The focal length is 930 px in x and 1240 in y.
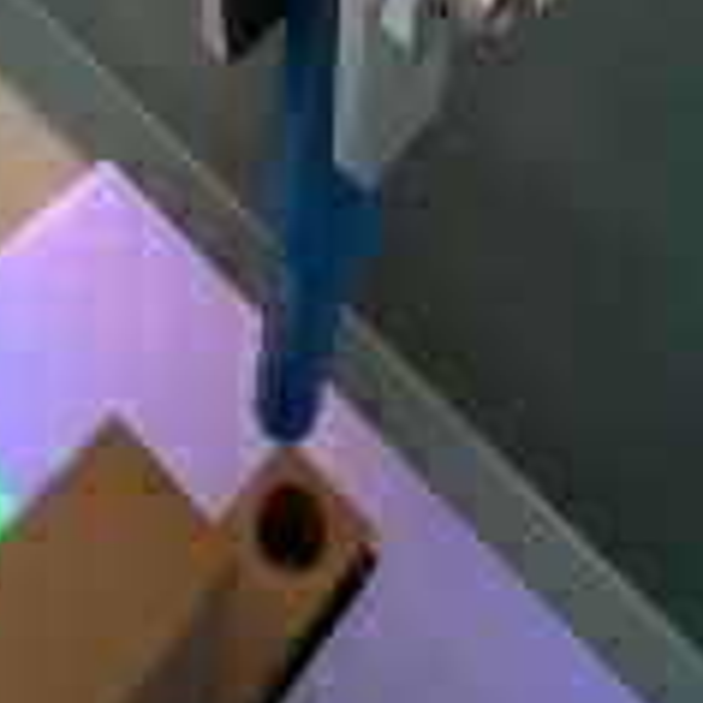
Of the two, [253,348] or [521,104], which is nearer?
[253,348]

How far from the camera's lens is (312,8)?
0.148m

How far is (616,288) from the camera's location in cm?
29.7

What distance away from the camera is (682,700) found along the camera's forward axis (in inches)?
12.07

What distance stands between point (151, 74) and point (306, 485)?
0.188 metres

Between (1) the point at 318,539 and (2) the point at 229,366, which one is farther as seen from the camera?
(2) the point at 229,366

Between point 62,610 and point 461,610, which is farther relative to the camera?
point 461,610

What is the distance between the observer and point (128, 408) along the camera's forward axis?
256 mm

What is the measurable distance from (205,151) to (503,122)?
5.11 inches

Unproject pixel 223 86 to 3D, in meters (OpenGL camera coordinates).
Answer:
(-0.050, 0.078, -0.358)

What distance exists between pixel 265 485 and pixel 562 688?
0.273 feet

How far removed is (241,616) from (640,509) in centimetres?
14.9

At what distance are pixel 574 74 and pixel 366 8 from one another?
0.568ft

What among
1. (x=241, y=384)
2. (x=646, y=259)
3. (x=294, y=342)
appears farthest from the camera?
(x=646, y=259)

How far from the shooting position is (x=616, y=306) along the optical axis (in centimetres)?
29.8

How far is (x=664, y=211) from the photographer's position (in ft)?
0.925

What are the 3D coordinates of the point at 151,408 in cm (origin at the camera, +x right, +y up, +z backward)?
(-5.6, -1.2, -25.8)

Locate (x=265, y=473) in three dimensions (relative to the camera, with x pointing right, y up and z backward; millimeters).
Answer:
(-23, -24, -244)

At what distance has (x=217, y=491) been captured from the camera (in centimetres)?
24.9

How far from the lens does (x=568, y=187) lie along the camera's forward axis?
295 millimetres

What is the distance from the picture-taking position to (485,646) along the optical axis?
243mm

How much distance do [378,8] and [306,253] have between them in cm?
5.9

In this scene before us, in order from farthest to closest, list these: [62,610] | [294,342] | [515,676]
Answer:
[515,676] > [294,342] > [62,610]
